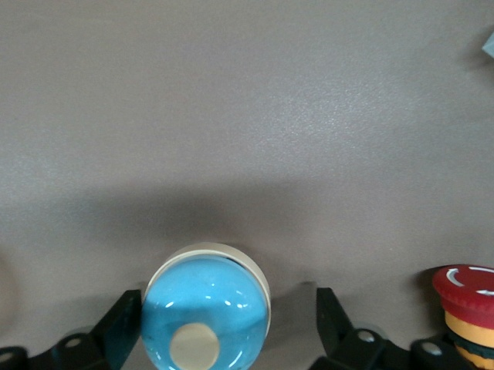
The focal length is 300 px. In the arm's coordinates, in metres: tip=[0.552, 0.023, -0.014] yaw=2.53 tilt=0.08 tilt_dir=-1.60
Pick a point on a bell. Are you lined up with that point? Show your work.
Bell: pixel (206, 309)
Spot straight below the gripper: (229, 294)
Offset right in the picture: about -0.004 m
Offset up in the picture: about 0.013 m, after correcting for the viewing angle (in raw pixels, the point is below the landing spot)
Picture right, in the arm's axes = (cos(yaw), sin(yaw)) = (cos(2.53), sin(2.53)) = (-0.819, 0.574)
Picture up, in the arm's axes = (-sin(yaw), cos(yaw)) = (-0.574, -0.819)
Move = offset right * picture right + offset up * picture up = -0.004 * (-0.819, 0.574) + 0.013 * (-0.574, -0.819) = (-0.004, -0.013) m
New position = tip + move = (0.552, 0.023) + (-0.004, -0.013) = (0.548, 0.010) m
Length of the move = sqrt((-0.004)^2 + (-0.013)^2) = 0.014 m
Lined up (within 0.02 m)? 0.014 < 0.02, so yes
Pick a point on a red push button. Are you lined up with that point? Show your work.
Red push button: pixel (467, 304)
Spot straight below the gripper: (229, 294)
Offset right in the picture: about 0.105 m
Offset up in the picture: about 0.010 m, after correcting for the viewing angle (in raw pixels, the point is below the landing spot)
Picture right, in the arm's axes = (cos(yaw), sin(yaw)) = (cos(2.53), sin(2.53)) = (-0.819, 0.574)
Picture up, in the arm's axes = (-sin(yaw), cos(yaw)) = (-0.574, -0.819)
Move = offset right * picture right + offset up * picture up = 0.105 * (-0.819, 0.574) + 0.010 * (-0.574, -0.819) = (-0.092, 0.052) m
New position = tip + move = (0.552, 0.023) + (-0.092, 0.052) = (0.460, 0.075) m
Length of the move = sqrt((-0.092)^2 + 0.052^2) = 0.106 m
Lined up (within 0.02 m)? 0.106 >= 0.02, so no
